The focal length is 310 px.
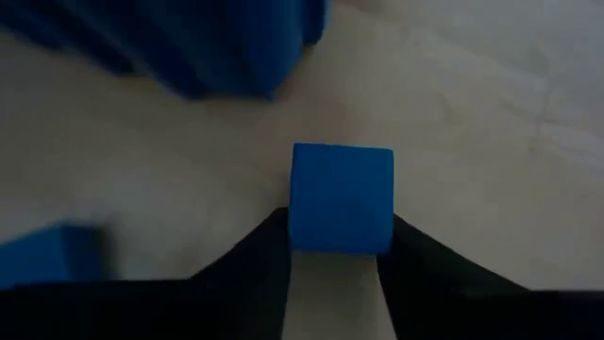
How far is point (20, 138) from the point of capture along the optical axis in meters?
0.119

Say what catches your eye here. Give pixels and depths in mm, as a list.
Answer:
- little blue block [341, 197]: 86 mm

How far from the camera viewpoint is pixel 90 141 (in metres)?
0.118

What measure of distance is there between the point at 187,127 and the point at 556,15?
0.515ft

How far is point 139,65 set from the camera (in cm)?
11.9

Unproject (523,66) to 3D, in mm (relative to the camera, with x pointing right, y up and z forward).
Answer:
(87, 42, 120)

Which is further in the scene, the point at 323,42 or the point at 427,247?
the point at 323,42

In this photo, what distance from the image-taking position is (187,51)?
0.085 meters

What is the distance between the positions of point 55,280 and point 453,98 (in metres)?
0.150

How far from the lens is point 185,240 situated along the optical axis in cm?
10.9

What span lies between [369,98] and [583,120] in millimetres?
81

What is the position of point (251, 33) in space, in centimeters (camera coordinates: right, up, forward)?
(-1.3, 3.4, 7.5)

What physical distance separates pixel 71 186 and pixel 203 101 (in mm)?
59

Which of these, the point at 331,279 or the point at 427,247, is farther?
the point at 331,279

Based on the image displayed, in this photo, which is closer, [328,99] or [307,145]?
[307,145]

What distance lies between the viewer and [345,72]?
0.399 ft

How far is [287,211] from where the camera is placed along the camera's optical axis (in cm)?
10.5

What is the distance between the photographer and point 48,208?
0.113m
